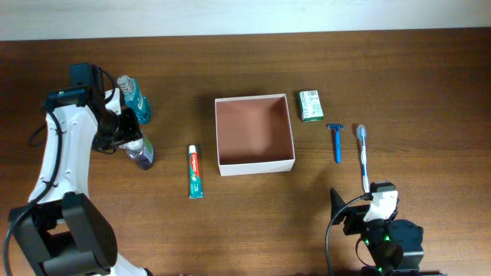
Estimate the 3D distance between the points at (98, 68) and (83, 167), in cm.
25.8
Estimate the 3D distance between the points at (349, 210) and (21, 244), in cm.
56.5
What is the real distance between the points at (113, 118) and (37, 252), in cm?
31.0
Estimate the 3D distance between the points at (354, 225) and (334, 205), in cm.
6.8
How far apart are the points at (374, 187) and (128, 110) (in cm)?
57.0
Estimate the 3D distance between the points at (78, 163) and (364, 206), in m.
0.541
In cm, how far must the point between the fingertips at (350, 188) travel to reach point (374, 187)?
5.2
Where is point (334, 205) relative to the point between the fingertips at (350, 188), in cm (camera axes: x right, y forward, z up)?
-4.6, -2.8, -3.3
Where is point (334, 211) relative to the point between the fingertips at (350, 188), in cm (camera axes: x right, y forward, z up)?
-4.7, -3.5, -4.7
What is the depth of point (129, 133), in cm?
74.2
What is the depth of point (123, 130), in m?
0.735
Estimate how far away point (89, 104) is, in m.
0.569
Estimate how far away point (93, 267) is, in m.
0.464
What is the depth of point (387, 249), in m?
0.620
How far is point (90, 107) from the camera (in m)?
0.573
